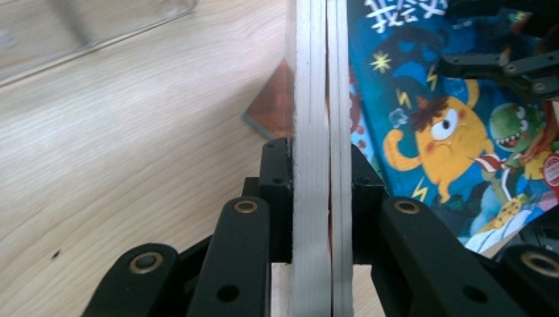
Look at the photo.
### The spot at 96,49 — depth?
Around 20 cm.

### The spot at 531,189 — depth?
Around 28 cm.

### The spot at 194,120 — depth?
Around 21 cm.

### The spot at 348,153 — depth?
Around 8 cm.

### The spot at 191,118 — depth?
Around 21 cm.

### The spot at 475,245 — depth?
Around 26 cm.

